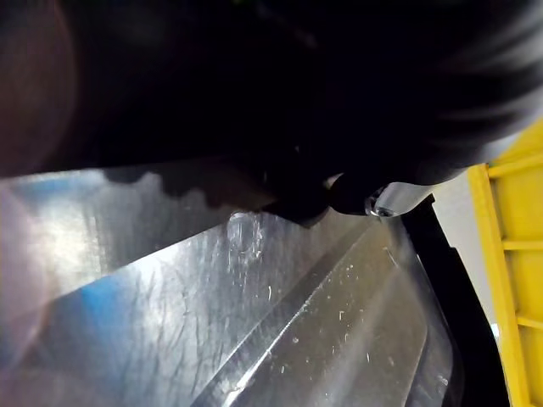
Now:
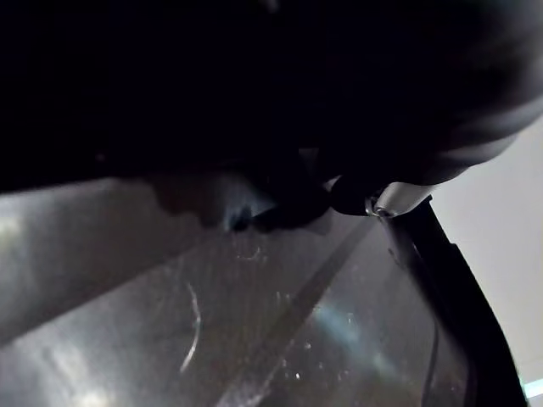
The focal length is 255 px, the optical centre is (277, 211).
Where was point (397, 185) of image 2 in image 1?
on the gripper
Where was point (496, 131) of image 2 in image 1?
on the gripper
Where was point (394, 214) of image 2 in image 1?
on the gripper
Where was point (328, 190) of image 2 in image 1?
on the gripper
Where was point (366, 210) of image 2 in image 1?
on the gripper
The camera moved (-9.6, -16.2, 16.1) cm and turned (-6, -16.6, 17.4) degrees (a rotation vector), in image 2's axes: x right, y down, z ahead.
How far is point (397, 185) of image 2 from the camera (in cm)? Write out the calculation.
In image 1: it moves with the camera, so can't triangulate
Depth ≈ 8.4 cm
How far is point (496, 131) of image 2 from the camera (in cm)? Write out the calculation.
In image 1: it moves with the camera, so can't triangulate
Depth ≈ 5.8 cm
